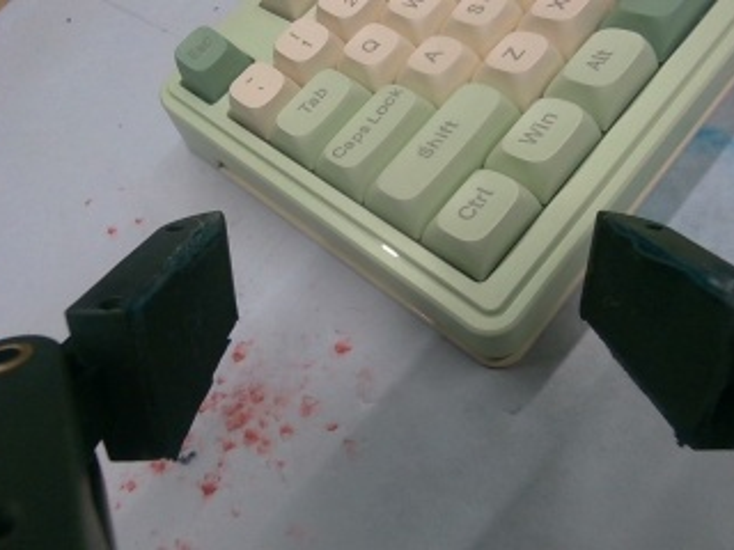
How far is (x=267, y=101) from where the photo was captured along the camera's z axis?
13.8 cm

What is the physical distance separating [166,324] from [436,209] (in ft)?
0.21

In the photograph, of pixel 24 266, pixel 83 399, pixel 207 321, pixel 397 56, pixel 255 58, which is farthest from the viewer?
pixel 24 266

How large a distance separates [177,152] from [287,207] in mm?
79

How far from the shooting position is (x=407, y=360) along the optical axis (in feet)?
0.42

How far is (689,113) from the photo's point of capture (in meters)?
0.12

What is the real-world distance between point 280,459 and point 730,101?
151 millimetres

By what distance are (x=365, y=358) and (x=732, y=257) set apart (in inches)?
3.61

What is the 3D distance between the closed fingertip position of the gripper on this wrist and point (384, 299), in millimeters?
33

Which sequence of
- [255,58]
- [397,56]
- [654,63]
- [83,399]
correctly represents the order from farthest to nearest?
1. [255,58]
2. [397,56]
3. [654,63]
4. [83,399]

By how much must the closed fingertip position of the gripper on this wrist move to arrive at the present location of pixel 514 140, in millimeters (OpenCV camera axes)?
(25, -26, 4)

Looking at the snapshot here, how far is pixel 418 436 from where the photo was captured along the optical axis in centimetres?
11.9

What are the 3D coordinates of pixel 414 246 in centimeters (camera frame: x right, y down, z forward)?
(1.1, -0.7, 11.5)

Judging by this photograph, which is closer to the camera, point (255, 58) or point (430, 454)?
point (430, 454)

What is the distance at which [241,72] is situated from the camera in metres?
0.16

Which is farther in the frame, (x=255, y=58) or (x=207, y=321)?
(x=255, y=58)

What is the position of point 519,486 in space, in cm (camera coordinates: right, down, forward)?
(3.3, 4.6, 10.7)

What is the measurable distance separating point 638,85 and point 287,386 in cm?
11.6

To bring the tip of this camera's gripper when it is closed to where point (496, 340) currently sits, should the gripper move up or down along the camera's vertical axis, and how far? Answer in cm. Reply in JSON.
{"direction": "down", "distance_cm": 1.9}

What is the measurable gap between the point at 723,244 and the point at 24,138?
0.927 ft

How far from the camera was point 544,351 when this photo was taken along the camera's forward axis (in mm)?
118

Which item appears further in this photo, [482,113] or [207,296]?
[482,113]

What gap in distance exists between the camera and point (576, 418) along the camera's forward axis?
0.359ft

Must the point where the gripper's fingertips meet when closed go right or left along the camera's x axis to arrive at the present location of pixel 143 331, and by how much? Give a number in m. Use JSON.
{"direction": "left", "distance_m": 0.040}

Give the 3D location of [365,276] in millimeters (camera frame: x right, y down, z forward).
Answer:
(0, 0, 142)

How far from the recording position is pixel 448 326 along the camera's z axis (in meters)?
0.12

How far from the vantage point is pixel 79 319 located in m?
0.07
